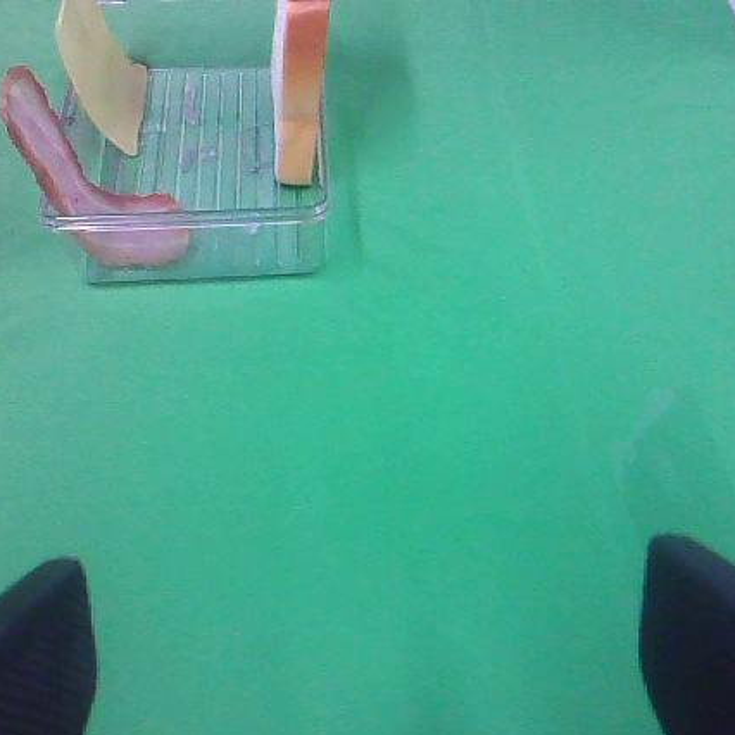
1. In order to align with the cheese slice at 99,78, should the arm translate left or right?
left
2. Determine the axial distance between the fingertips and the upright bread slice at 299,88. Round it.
roughly 13 in
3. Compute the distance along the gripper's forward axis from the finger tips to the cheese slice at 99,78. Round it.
roughly 16 in
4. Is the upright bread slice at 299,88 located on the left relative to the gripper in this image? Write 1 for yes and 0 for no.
1
